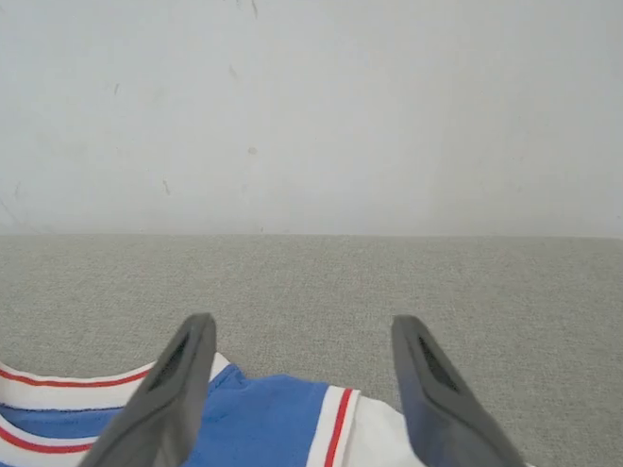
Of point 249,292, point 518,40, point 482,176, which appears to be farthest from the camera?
point 482,176

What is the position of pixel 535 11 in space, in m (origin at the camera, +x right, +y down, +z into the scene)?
(0.212, -0.210, 0.456)

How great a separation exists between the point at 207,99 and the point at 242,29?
88mm

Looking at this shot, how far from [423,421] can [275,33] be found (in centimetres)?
48.3

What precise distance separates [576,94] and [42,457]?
1.821ft

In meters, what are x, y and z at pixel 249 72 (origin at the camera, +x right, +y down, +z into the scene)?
(-0.068, -0.175, 0.522)

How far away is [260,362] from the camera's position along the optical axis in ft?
0.995

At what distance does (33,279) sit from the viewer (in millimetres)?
414

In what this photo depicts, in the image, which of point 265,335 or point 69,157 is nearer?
point 265,335

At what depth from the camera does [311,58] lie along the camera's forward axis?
506 millimetres

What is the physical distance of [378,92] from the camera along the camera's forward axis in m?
0.517

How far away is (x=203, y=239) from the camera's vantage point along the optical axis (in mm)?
476

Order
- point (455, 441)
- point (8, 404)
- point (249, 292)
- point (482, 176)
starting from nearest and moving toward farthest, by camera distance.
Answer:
point (455, 441) → point (8, 404) → point (249, 292) → point (482, 176)

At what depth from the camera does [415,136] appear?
21.16 inches

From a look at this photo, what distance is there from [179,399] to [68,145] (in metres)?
0.615

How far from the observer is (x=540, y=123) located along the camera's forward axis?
0.512 m

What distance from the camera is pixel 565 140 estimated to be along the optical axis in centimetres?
51.7

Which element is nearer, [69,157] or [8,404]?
[8,404]

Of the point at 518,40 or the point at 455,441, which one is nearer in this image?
the point at 455,441

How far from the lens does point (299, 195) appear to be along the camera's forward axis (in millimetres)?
598

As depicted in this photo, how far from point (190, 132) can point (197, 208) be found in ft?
0.345

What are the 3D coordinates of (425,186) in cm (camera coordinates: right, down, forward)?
(13.6, -5.6, 56.9)
